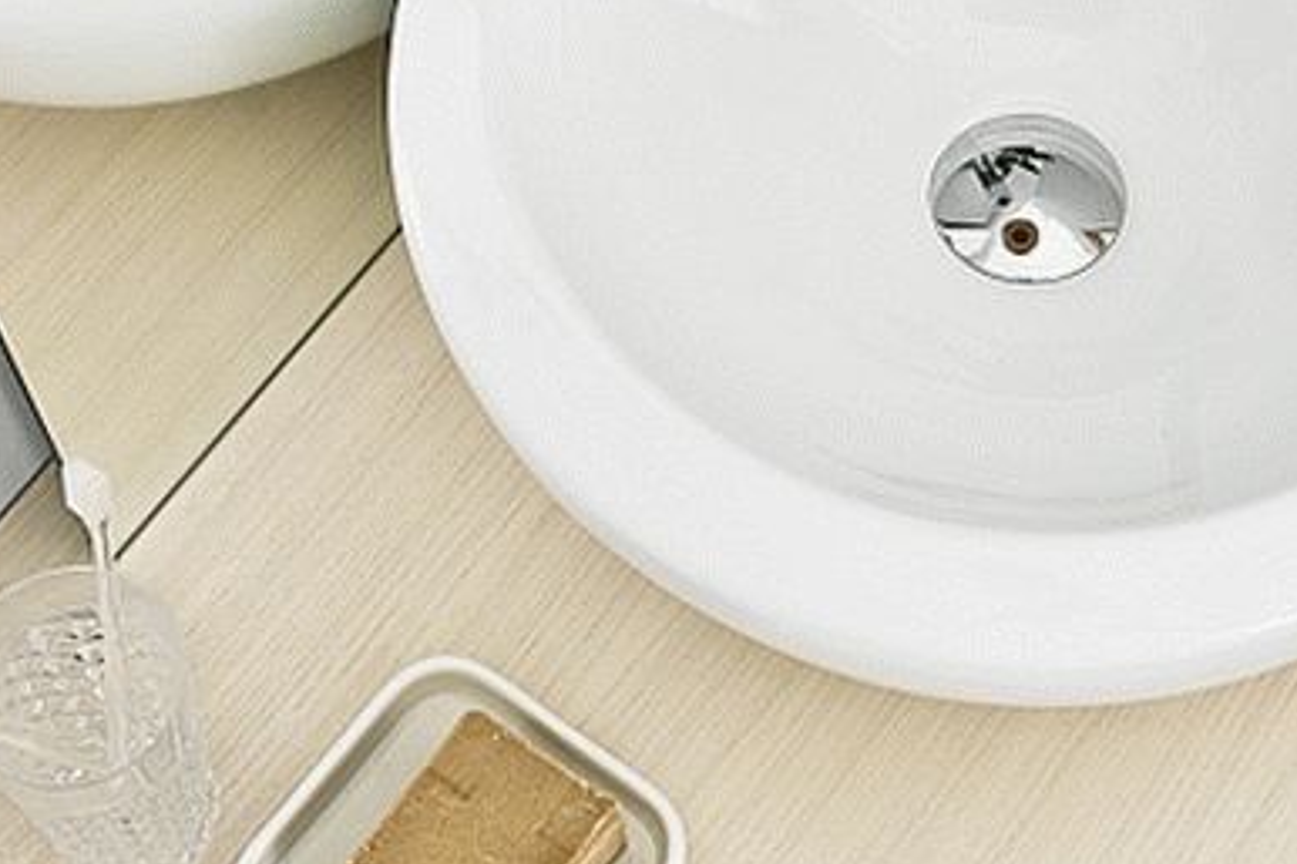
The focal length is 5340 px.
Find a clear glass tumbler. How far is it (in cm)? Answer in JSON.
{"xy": [89, 731], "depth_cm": 157.0}
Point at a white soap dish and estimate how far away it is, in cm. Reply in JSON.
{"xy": [354, 818], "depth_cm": 158.8}
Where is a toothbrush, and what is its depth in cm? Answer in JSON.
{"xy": [115, 643], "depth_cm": 157.3}
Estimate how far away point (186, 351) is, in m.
1.656
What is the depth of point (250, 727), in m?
1.613
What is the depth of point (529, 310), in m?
1.562
